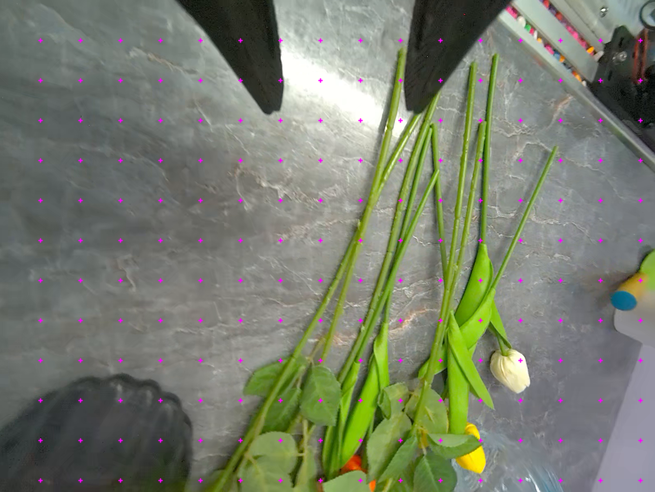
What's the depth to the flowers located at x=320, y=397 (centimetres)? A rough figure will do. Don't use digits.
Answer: Twenty-three centimetres.
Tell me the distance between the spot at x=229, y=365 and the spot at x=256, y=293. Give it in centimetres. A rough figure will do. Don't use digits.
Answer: Six centimetres.
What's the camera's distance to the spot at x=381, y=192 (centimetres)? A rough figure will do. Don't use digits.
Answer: Twenty-three centimetres.
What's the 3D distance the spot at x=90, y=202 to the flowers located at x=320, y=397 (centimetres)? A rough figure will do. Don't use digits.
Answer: Twenty centimetres.
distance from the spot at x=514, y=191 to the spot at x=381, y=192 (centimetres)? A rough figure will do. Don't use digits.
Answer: Sixteen centimetres.
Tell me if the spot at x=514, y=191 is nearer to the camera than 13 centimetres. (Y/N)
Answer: N.
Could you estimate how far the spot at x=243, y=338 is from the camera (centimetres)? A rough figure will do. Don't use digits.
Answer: Twenty-two centimetres.
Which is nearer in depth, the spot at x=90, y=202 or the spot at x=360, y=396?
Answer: The spot at x=90, y=202.
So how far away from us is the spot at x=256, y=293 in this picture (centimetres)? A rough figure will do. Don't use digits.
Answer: Twenty-one centimetres.
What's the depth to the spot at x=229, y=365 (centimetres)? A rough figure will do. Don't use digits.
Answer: Twenty-one centimetres.
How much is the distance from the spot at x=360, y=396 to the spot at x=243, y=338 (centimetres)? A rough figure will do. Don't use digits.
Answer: Twelve centimetres.
